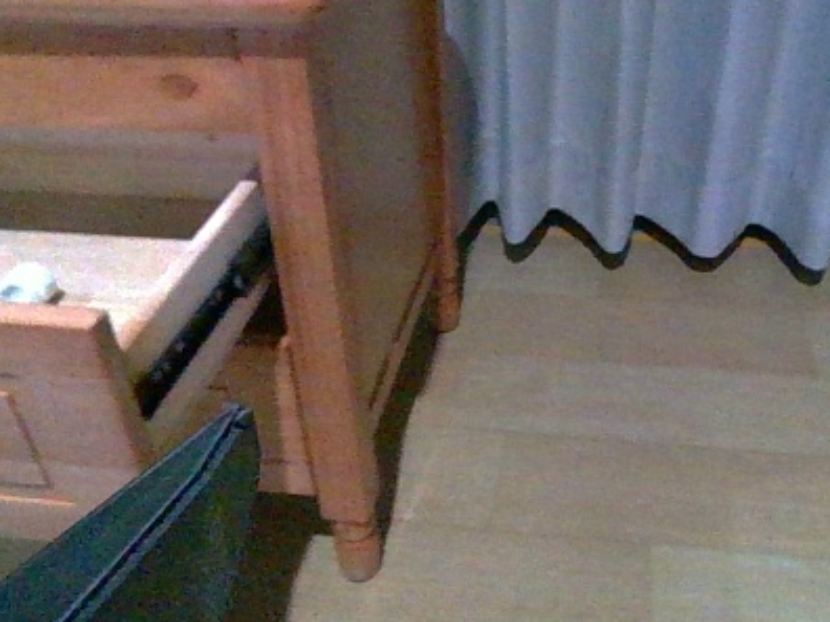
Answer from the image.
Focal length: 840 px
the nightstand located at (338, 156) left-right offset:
Left 125 millimetres.
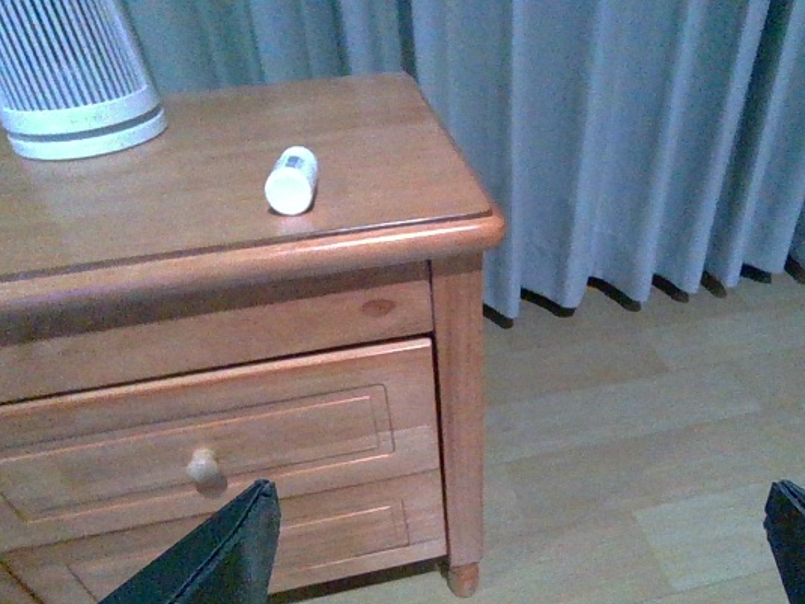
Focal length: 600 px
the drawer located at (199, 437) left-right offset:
Left 216 millimetres.
